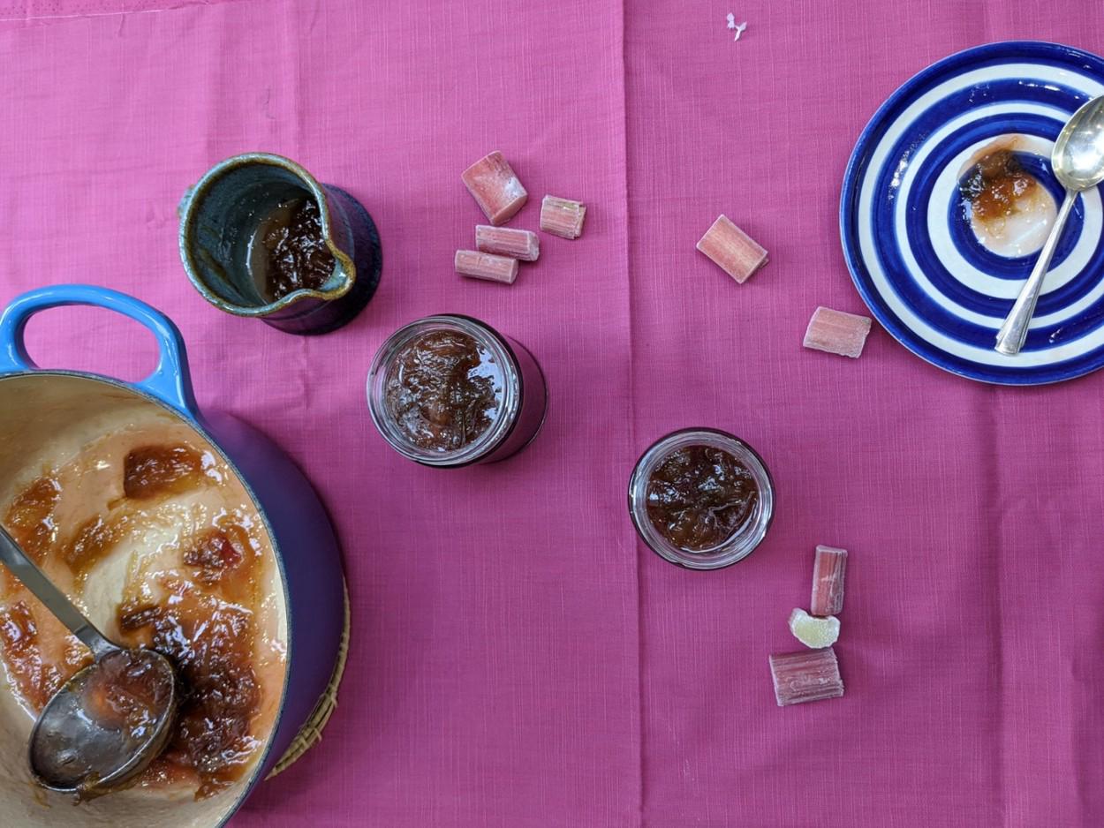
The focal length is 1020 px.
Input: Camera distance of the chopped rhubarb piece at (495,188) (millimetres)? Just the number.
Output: 523
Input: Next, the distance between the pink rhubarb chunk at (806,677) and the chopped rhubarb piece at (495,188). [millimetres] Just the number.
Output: 291
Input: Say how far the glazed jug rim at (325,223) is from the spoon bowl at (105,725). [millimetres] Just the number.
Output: 264
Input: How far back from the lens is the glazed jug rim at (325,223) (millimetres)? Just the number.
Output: 472
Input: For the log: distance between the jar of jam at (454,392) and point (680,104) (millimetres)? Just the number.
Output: 191
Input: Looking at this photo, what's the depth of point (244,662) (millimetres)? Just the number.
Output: 504
